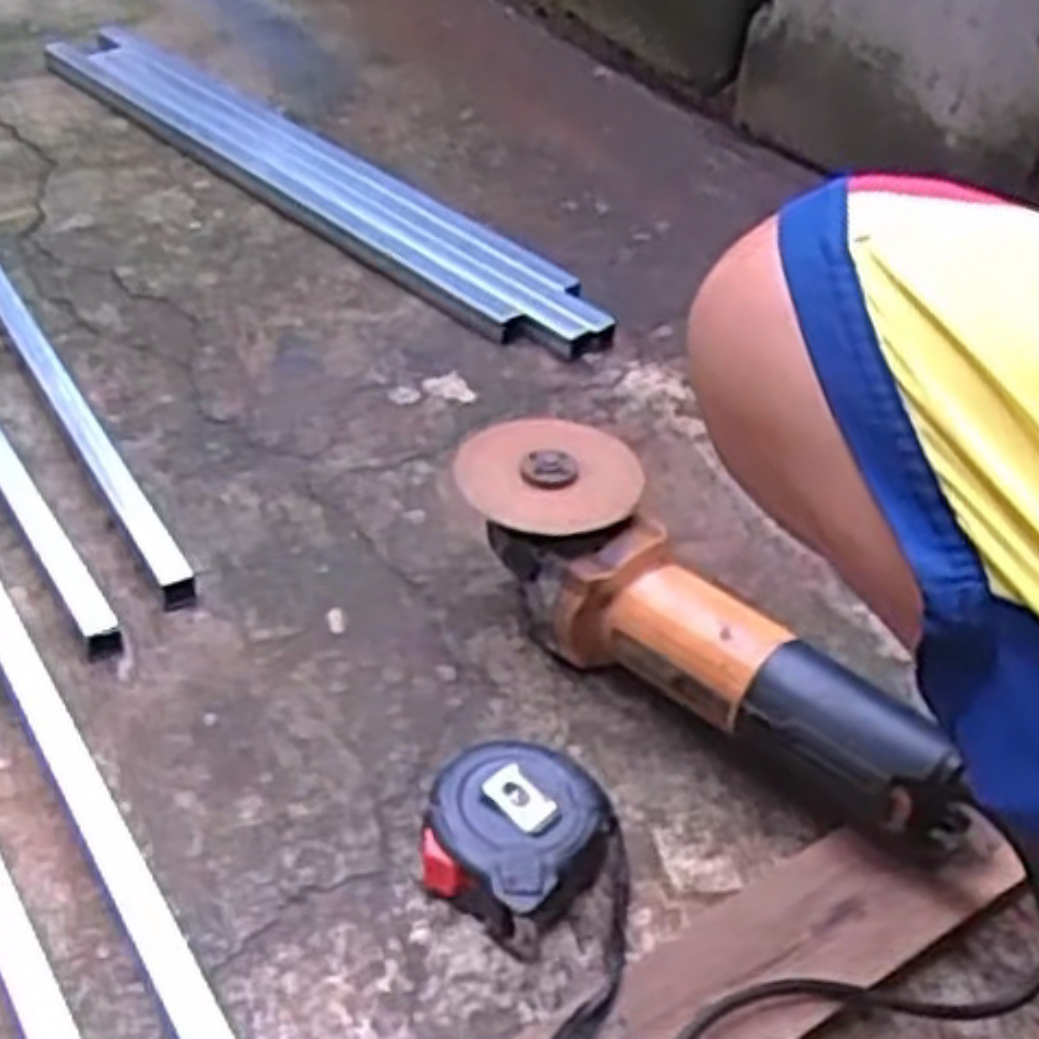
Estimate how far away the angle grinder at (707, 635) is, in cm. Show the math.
Edge pixels: (469, 434), (912, 836)
Actual span ≈ 29.7 cm
Span in the image = √((912 - 469)² + (836 - 434)²) = 598 px
Focal length ≈ 1400 px
Distance = focal length × actual span / span in the image = 1400 × 29.7 / 598 = 69.5 cm
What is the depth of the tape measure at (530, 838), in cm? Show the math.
Edge pixels: (510, 739), (510, 938)
Actual span ≈ 9.1 cm
Span in the image = 938 - 739 = 199 px
Distance = focal length × actual span / span in the image = 1400 × 9.1 / 199 = 64.0 cm
